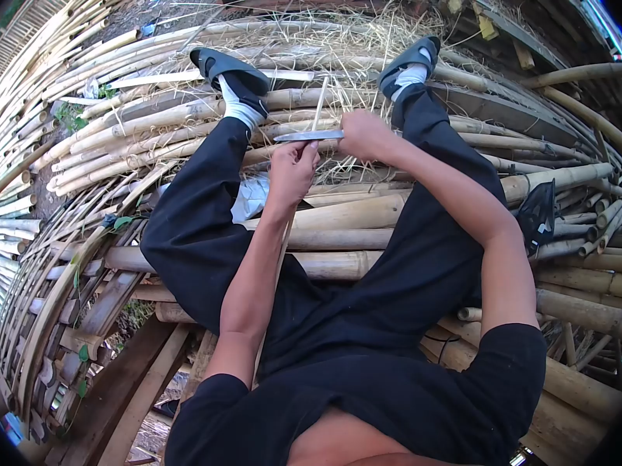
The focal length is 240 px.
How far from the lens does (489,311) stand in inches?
8.31

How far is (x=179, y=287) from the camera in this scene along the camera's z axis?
0.356 m

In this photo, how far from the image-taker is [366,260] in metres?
0.463

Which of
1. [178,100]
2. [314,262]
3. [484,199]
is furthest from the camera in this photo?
[178,100]

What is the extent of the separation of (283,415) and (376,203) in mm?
437

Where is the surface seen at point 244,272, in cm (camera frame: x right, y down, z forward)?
(-9.9, 6.0, 34.5)

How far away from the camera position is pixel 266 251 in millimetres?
343

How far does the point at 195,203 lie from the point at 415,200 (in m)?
0.407

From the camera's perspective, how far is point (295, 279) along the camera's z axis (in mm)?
436

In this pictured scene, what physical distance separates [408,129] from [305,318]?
0.440 metres

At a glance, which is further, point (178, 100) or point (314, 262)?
point (178, 100)

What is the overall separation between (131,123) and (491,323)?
1010 mm

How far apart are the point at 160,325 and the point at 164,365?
0.198 meters

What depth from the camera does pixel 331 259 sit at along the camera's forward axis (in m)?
0.457

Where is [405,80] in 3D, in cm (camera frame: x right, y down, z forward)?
(25.5, -40.3, 50.5)

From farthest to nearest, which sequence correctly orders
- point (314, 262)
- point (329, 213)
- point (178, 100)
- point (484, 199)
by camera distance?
point (178, 100) → point (329, 213) → point (314, 262) → point (484, 199)

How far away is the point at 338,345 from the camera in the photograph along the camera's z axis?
0.405 meters

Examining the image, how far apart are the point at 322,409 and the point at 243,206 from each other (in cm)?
52.7

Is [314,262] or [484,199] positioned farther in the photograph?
[314,262]

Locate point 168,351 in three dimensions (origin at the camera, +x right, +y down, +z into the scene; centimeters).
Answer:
(-38.5, 33.1, 50.9)

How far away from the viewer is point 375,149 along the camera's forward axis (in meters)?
0.344

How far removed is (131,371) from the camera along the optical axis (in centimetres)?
41.5
